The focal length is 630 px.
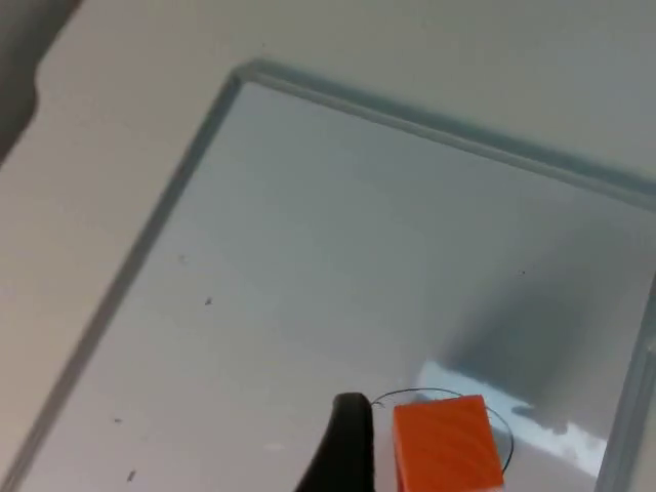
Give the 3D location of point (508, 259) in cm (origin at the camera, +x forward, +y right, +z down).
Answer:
(48.1, 13.5, 0.2)

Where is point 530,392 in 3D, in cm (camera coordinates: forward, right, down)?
(44.3, 13.9, 9.4)

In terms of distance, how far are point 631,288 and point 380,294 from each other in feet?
0.601

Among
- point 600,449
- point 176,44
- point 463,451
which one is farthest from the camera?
point 176,44

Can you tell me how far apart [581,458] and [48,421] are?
384 mm

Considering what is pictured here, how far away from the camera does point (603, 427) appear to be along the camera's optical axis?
431 millimetres

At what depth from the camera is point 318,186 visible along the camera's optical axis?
0.523 meters

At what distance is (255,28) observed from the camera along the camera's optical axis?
59.8 cm

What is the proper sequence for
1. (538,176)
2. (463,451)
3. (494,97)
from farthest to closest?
(494,97) > (538,176) > (463,451)

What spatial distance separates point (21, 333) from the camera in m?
0.510

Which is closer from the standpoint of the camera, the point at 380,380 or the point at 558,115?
the point at 380,380

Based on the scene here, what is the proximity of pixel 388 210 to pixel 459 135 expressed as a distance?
91 millimetres

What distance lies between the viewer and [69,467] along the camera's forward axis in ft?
1.516

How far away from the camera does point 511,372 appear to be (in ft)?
1.475

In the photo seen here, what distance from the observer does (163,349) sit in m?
0.485

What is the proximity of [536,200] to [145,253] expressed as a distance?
318mm

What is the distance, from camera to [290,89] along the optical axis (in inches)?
22.12

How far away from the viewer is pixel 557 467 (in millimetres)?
424

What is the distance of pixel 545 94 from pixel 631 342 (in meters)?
0.218

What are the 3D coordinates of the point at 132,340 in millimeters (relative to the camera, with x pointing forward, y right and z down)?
(491, -154, 65)

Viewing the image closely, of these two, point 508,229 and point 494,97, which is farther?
point 494,97

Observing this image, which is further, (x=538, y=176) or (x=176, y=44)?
(x=176, y=44)

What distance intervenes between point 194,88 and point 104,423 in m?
0.303
